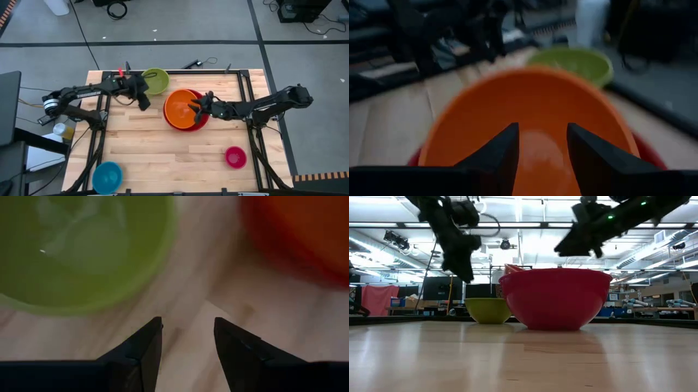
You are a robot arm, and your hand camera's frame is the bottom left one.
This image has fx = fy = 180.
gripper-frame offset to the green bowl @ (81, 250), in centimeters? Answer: left 13 centimetres, then up 3 centimetres, then forward 13 centimetres
